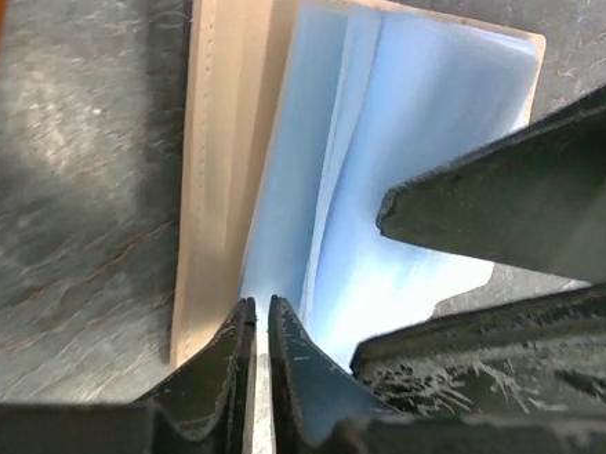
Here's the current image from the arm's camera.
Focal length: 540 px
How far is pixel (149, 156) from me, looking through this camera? 12.5 cm
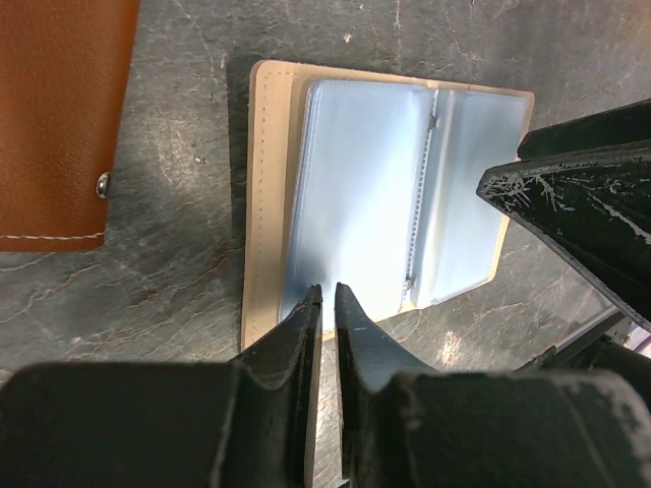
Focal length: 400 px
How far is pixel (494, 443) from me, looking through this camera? 2.9 cm
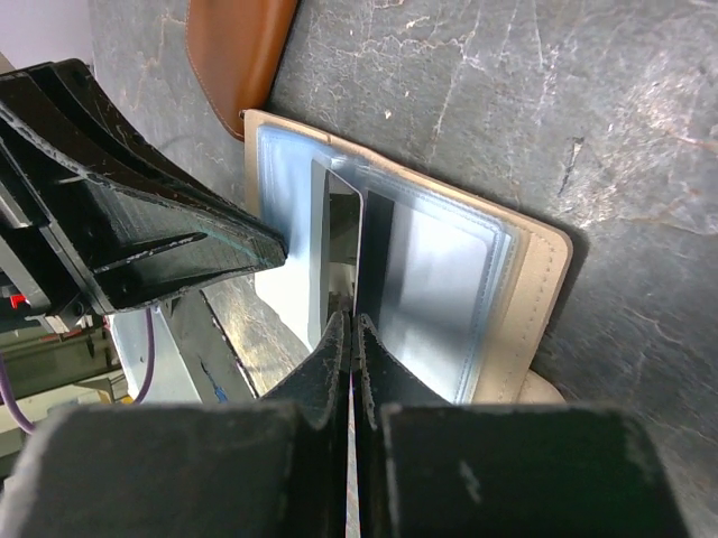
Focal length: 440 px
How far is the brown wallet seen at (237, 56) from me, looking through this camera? 19.4 cm
